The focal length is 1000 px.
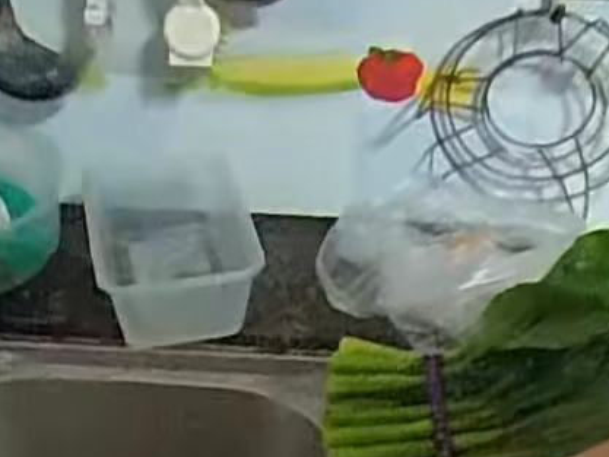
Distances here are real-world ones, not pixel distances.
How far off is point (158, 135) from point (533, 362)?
1.474 feet

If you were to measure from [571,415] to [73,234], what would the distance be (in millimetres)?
426

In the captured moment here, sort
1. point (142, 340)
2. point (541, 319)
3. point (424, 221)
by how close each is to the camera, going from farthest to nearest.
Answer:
point (424, 221) → point (142, 340) → point (541, 319)

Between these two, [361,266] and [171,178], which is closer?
[361,266]

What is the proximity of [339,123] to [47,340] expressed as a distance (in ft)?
1.039

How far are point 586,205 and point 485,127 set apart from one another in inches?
4.45

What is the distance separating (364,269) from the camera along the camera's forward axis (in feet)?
2.480

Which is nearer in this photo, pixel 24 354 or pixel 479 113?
pixel 24 354

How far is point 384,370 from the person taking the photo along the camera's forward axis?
611 millimetres

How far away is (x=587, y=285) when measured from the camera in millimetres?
555

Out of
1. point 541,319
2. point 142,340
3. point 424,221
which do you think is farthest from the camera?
point 424,221

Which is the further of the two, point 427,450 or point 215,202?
point 215,202

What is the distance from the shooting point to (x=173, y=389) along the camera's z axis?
762mm

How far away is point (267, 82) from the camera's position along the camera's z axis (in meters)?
0.878

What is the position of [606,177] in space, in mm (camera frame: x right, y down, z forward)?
(267, -45, 880)

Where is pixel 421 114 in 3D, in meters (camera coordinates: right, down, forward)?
(0.101, -0.098, 0.860)

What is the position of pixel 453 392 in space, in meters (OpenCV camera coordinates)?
(0.087, 0.096, 0.583)

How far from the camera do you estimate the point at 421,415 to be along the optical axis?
1.927 feet

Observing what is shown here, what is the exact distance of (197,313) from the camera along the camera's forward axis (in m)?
0.724

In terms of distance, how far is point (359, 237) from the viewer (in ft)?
2.564

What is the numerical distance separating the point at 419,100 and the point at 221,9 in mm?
187

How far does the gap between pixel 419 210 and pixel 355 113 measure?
0.109 metres

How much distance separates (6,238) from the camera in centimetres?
74.5
